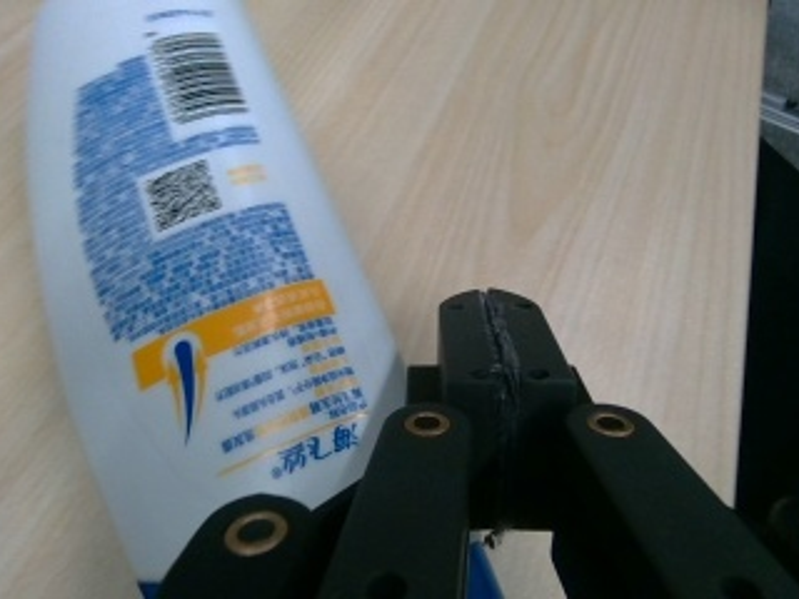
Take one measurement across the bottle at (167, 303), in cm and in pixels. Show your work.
True span: about 6.7 cm
Edge pixels: (54, 349), (342, 234)
Span in the image = sqrt((342 - 54)^2 + (349 - 234)^2) = 310 px
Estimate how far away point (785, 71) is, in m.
1.323
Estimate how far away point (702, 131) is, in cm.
18.9
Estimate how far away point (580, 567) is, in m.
0.070
